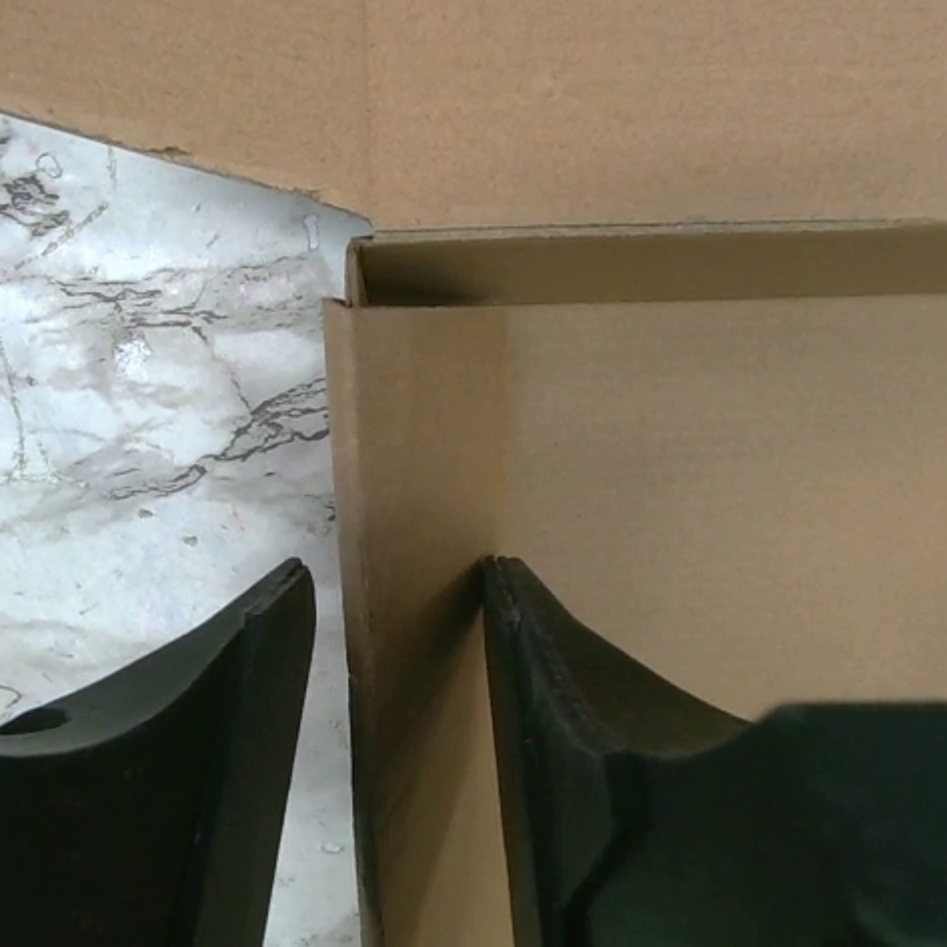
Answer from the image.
Does the box at column 759, row 407 appear somewhere other than left of the photo's centre?

Yes.

In a vertically flipped version of this photo, is the lid at column 751, row 77 on the right or left?

Right.

Which way should the lid at column 751, row 77 be pushed to move it toward the middle of the photo, left or right?

Left.

